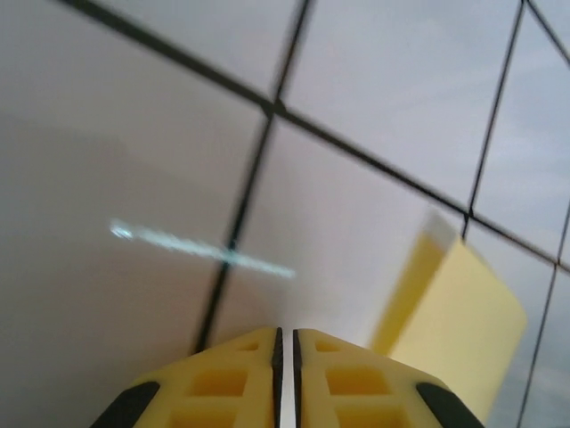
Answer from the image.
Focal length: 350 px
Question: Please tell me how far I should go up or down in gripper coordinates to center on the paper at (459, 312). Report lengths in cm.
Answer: 3.0 cm down

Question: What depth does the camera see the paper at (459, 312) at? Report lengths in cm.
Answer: 14.9 cm

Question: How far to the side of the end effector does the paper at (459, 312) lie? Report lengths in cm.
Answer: 7.3 cm to the right

